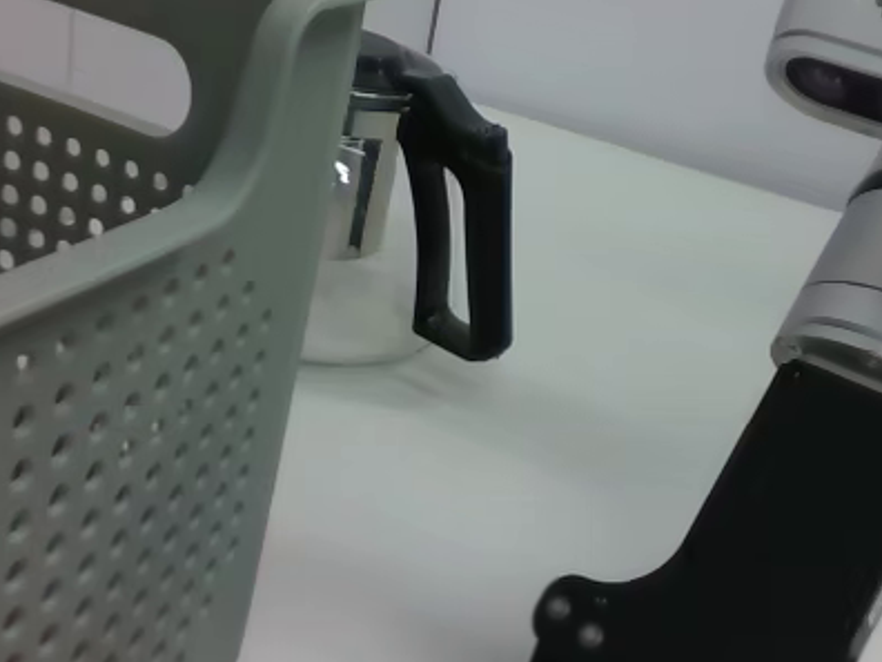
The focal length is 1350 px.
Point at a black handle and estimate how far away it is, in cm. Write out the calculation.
Location: (446, 137)
Opposite edges: (449, 77), (472, 360)
Apparent size = sqrt((472 - 449)**2 + (360 - 77)**2) = 284 px
Real size ~ 10.8 cm
Distance = focal length * real size / apparent size = 1350 * 10.8 / 284 = 51.3 cm
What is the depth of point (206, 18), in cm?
33.8
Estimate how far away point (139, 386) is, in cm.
25.6
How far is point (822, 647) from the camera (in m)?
0.273
